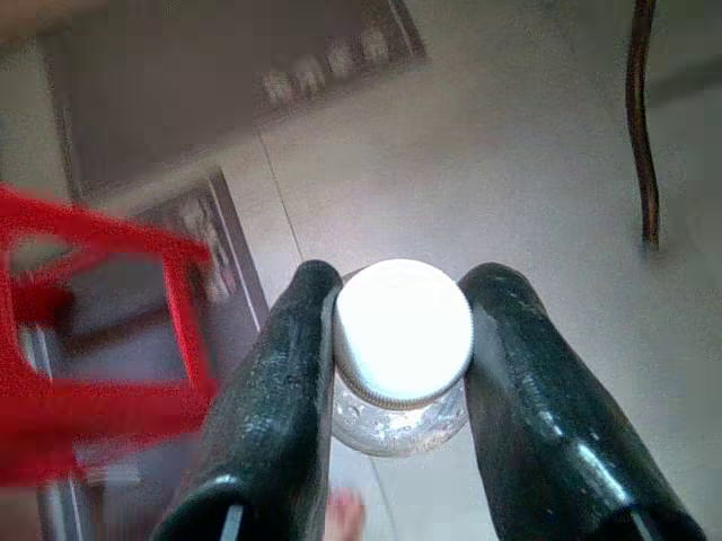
Query: Tell me which of the spot at pixel column 91, row 302 and the white-capped bottle seen at column 403, row 337 is more distant from the lens. Answer in a sentence.
Result: Of the spot at pixel column 91, row 302 and the white-capped bottle seen at column 403, row 337, the more remote from the camera is the spot at pixel column 91, row 302.
Query: Estimate how far from the lens the spot at pixel column 434, row 373 is. No need to be exact. Answer in a sentence.
Result: The spot at pixel column 434, row 373 lies at roughly 3 in from the camera.
Query: What's the range from the camera to the spot at pixel column 209, row 300? No need to be exact. Answer in a sentence.
Result: The picture puts the spot at pixel column 209, row 300 at a depth of 32 in.
